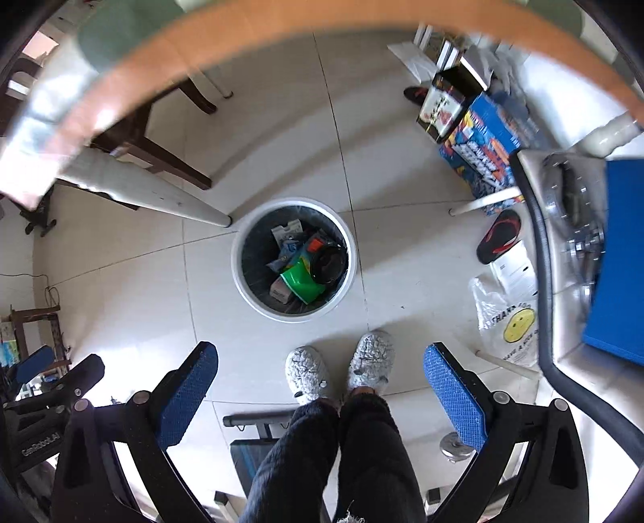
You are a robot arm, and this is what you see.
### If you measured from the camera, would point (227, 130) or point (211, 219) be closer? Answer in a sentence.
Point (211, 219) is closer to the camera.

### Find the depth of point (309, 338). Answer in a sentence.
That's 755 millimetres.

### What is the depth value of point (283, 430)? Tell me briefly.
737 millimetres.

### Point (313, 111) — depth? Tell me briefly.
Roughly 753 millimetres.

